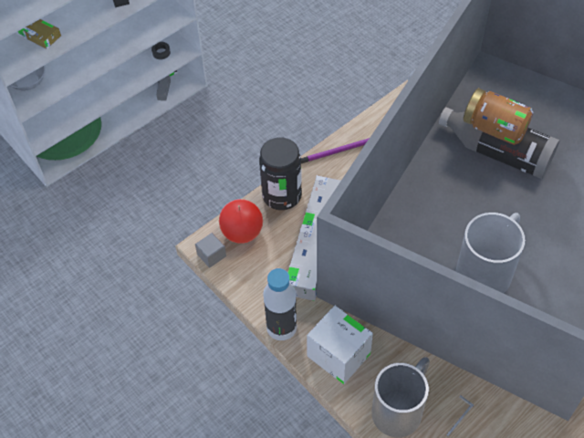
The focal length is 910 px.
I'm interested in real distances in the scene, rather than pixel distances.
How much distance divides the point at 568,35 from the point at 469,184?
307 millimetres

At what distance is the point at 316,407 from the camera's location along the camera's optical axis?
2.080 m

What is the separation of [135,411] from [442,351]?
0.995m

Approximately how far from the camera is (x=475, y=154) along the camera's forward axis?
152.7 centimetres

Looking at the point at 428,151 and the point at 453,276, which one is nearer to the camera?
the point at 453,276

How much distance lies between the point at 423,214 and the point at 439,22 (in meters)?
1.434

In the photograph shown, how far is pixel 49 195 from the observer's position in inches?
95.49

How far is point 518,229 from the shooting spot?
1321mm

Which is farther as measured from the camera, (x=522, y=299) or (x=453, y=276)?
(x=522, y=299)

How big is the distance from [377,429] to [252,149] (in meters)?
1.339

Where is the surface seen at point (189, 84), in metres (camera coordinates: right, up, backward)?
(-0.295, 0.387, -2.627)

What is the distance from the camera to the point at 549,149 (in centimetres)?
144.5

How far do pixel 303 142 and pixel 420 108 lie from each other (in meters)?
1.100

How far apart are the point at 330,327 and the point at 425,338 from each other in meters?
0.139

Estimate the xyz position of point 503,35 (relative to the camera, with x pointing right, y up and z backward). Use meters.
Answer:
(0.370, 0.322, -1.601)

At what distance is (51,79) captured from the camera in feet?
7.529

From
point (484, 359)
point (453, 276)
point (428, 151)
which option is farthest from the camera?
point (428, 151)

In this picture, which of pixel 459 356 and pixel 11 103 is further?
pixel 11 103

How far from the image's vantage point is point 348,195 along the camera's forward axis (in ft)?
4.108

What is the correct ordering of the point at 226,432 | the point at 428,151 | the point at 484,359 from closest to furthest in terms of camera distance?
the point at 484,359, the point at 428,151, the point at 226,432

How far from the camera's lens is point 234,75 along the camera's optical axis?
2.650 metres

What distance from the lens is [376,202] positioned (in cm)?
142.1

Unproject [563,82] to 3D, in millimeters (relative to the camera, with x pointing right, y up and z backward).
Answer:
(479, 241, -1611)
